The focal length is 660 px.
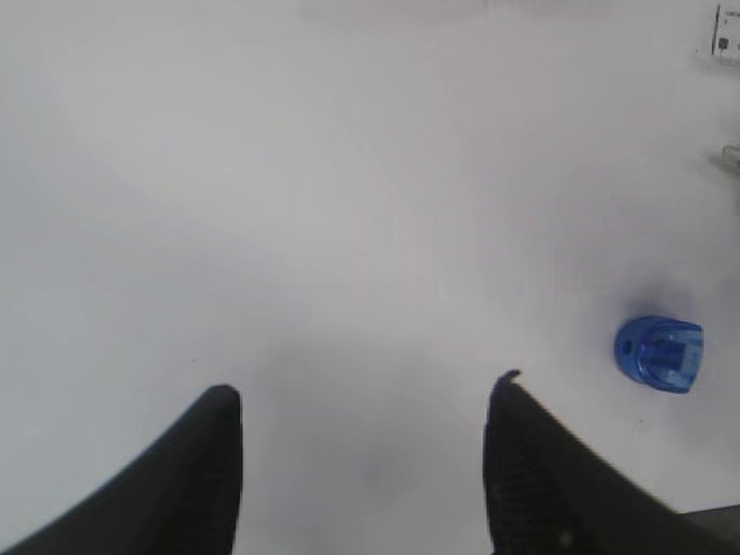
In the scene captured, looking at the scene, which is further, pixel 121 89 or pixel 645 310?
pixel 645 310

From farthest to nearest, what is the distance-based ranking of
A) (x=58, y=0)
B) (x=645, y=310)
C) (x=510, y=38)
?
(x=645, y=310) → (x=510, y=38) → (x=58, y=0)

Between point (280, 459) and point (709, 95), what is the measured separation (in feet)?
0.916

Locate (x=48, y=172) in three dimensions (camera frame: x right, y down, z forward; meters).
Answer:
(-0.137, -0.045, 0.279)

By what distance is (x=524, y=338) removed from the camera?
331 mm

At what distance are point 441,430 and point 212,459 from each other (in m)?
0.240

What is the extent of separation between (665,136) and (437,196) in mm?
123

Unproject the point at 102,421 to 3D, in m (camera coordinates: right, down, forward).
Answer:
(-0.118, 0.064, 0.292)

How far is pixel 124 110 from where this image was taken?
0.927 feet

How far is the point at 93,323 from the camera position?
11.32 inches

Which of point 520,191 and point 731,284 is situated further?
point 731,284

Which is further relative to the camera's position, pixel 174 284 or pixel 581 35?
pixel 581 35

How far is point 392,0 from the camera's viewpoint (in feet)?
0.991

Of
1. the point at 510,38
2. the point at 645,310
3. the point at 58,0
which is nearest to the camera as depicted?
the point at 58,0

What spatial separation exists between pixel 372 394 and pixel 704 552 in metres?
0.249

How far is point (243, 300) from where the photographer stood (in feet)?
0.984

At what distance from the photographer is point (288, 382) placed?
12.11 inches

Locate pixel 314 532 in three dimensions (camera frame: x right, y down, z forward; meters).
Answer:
(-0.026, 0.120, 0.316)

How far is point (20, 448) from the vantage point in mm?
286

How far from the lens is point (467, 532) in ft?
1.091

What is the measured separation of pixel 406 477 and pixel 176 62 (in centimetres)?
22.0

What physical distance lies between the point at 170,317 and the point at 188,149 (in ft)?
0.246

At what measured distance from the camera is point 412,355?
319 millimetres
